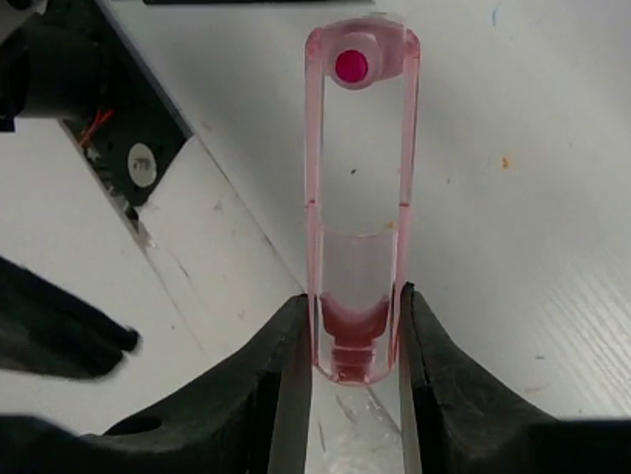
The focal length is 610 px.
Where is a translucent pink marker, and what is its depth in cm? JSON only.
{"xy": [356, 271], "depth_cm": 14.7}
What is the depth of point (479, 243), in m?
0.289
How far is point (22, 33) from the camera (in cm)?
35.8
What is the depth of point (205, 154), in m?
0.388
